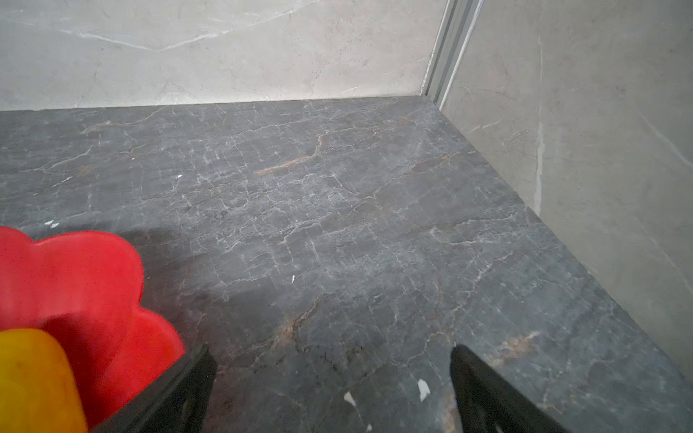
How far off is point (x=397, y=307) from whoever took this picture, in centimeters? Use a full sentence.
From the lens, point (x=397, y=307) is about 19.0 centimeters away.
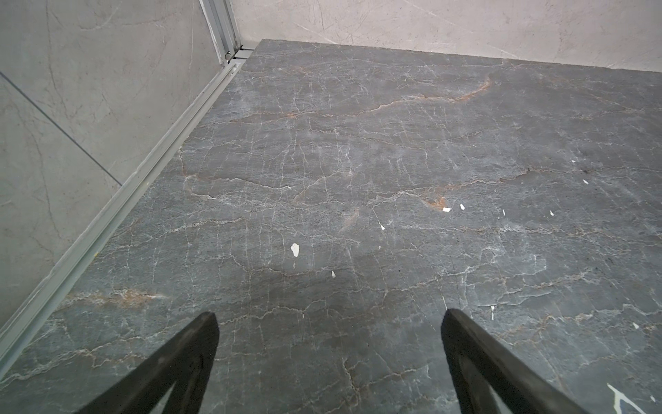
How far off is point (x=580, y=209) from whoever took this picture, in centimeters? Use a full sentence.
From the lens, point (x=580, y=209) is about 19.5 centimeters away.
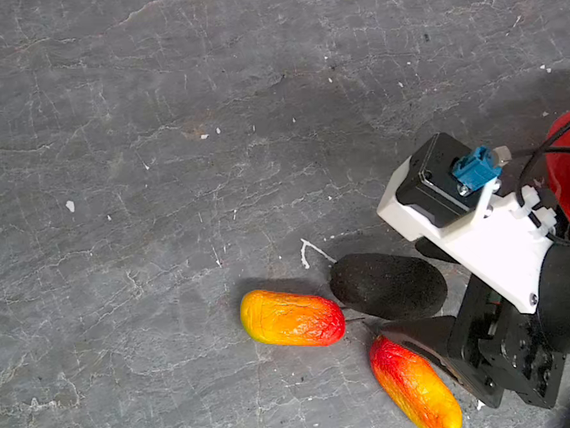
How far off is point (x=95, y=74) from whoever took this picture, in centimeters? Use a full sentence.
From the lens, point (x=95, y=74) is about 39.8 centimeters away.
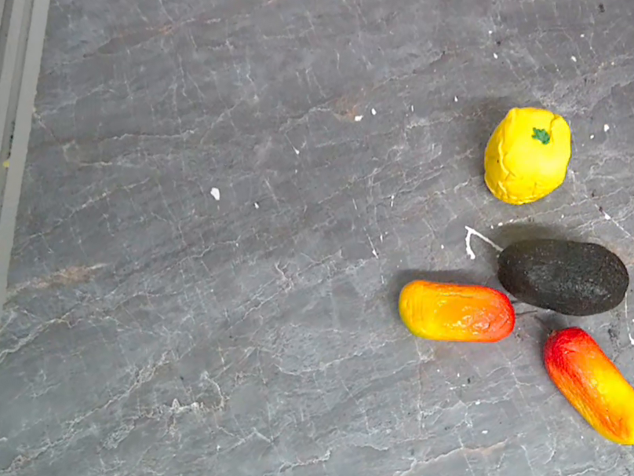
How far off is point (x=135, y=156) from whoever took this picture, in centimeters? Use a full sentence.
From the lens, point (x=135, y=156) is about 44.9 centimeters away.
